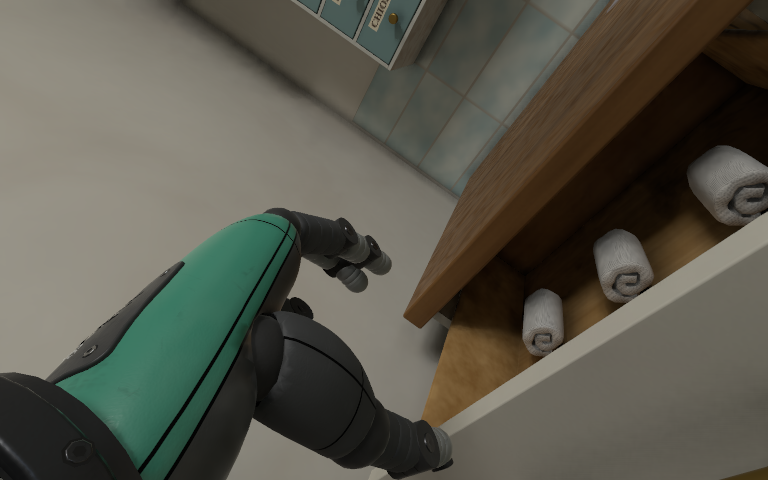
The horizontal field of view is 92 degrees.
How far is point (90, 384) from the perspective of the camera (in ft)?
0.225

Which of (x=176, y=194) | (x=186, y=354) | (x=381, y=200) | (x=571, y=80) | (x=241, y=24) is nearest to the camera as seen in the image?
(x=186, y=354)

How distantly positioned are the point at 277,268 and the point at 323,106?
1.079m

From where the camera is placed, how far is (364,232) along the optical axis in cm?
78.3

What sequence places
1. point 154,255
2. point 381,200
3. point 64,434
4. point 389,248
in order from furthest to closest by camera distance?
point 381,200, point 389,248, point 154,255, point 64,434

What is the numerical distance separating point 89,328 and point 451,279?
43.5cm

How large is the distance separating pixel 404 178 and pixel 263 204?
1.498ft

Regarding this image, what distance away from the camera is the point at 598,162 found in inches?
24.33

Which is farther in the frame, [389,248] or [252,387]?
[389,248]

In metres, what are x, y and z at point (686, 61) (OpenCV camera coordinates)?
(0.251, -0.148, 0.307)

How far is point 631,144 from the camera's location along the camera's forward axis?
0.589m

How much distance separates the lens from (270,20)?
1046mm

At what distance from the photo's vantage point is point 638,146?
1.926ft

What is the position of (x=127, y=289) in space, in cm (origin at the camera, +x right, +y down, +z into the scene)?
(-32.6, 6.3, 47.0)

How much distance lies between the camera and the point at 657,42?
1.011 feet

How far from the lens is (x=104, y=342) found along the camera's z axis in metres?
0.077

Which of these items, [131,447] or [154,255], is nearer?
[131,447]

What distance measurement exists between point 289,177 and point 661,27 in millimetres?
646

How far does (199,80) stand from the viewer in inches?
34.48

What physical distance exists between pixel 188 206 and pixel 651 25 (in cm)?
64.6

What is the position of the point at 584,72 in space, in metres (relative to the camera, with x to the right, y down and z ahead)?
(0.274, -0.229, 0.505)

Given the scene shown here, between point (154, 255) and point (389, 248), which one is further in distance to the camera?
point (389, 248)

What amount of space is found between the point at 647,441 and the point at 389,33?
2.643 ft
